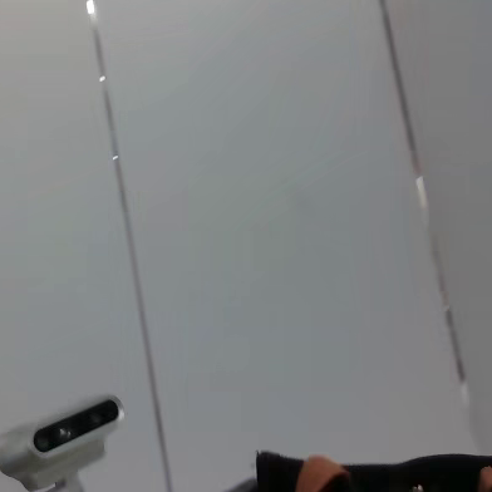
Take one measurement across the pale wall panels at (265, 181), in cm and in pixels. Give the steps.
Actual size ≈ 37.8 cm
Opposite edges: (132, 204), (409, 158)
Size in the image = √((409 − 132)² + (204 − 158)²) = 281 px
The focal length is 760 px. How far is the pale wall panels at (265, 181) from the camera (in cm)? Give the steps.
Depth = focal length × actual size / size in the image = 760 × 37.8 / 281 = 102.2 cm
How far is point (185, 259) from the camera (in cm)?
93.3
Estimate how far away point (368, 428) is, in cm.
96.2
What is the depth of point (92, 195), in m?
0.92
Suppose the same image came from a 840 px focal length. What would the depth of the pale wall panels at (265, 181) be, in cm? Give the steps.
Depth = focal length × actual size / size in the image = 840 × 37.8 / 281 = 113.0 cm
